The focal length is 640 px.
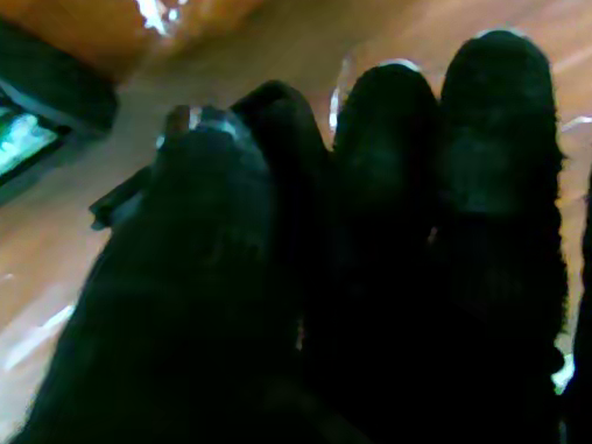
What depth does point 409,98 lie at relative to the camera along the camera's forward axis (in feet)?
0.382

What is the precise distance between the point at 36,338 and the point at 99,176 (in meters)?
0.102

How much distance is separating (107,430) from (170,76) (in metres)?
0.089

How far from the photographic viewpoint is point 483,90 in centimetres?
10.5

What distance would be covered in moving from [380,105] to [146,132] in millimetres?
62

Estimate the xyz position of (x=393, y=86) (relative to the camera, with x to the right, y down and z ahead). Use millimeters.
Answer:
(18, -25, 117)

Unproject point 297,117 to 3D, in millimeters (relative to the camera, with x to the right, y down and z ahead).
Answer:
(0, -21, 129)

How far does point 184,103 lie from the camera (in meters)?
0.146

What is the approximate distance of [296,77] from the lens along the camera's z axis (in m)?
0.147

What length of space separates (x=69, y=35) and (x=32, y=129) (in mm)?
20

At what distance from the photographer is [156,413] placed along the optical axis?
0.069 m

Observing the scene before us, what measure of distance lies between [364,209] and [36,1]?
0.230ft

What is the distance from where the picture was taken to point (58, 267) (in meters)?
0.196

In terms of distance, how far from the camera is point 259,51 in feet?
0.450

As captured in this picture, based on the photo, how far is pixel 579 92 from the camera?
0.575 feet

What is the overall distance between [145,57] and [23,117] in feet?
0.089

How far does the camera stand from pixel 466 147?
106 mm

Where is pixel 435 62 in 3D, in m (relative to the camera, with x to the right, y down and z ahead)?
(0.033, -0.038, 0.152)
